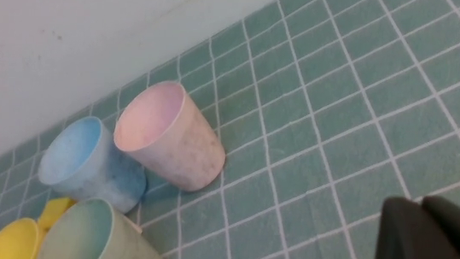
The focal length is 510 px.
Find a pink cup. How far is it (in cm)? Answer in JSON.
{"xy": [170, 136], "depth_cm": 41.0}
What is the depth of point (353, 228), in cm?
35.1
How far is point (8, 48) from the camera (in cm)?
62.7
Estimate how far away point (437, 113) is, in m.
0.372
